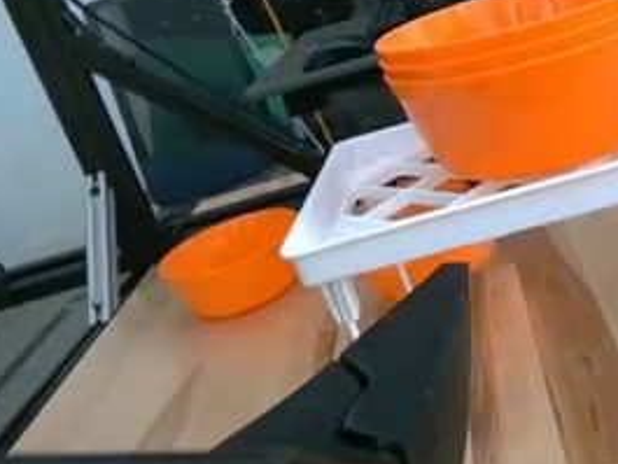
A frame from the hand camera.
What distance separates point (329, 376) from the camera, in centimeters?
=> roughly 7.3 centimeters
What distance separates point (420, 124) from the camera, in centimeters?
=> roughly 29.5 centimeters
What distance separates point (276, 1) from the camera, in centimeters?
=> roughly 333.1 centimeters
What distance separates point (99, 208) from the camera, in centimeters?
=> roughly 81.2 centimeters
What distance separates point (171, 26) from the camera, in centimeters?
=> roughly 245.7 centimeters
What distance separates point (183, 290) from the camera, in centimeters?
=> roughly 65.0 centimeters
